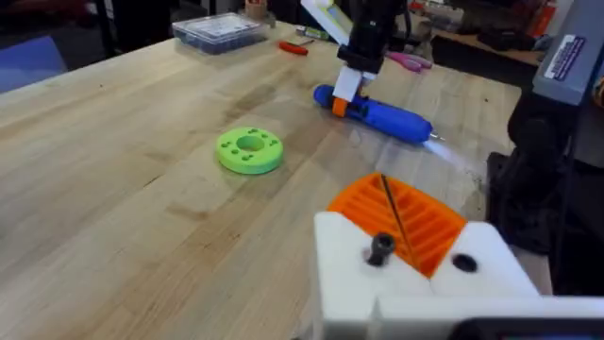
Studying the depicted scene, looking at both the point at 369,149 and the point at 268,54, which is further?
the point at 268,54

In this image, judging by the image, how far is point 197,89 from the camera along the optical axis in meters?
0.612

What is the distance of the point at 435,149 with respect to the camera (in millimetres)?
556

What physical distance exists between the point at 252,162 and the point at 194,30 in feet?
1.539

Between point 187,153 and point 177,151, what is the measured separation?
0.013 meters

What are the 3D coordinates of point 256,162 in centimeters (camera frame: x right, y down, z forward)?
(-5.5, -1.3, 43.5)

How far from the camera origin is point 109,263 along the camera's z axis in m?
0.317

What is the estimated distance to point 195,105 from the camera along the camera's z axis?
56.5 cm

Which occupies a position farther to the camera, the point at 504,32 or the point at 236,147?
the point at 504,32

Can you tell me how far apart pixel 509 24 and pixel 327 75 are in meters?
1.710

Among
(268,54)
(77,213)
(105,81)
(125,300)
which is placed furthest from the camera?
(268,54)

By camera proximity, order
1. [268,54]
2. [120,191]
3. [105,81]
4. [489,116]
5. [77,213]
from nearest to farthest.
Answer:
[77,213]
[120,191]
[105,81]
[489,116]
[268,54]

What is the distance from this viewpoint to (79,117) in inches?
19.45

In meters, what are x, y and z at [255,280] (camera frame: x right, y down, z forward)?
(-0.041, 0.100, 0.324)

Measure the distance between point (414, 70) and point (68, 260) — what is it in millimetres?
788

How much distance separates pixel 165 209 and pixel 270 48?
1.850 ft

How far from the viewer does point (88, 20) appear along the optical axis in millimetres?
3160

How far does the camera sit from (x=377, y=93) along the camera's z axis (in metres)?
0.703

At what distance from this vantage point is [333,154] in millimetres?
507

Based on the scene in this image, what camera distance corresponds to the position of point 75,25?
3.021 metres

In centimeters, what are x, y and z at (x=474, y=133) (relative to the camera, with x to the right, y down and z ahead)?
(31.5, -7.2, 61.8)

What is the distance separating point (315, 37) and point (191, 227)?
72.7cm

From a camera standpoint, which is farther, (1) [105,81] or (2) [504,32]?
(2) [504,32]
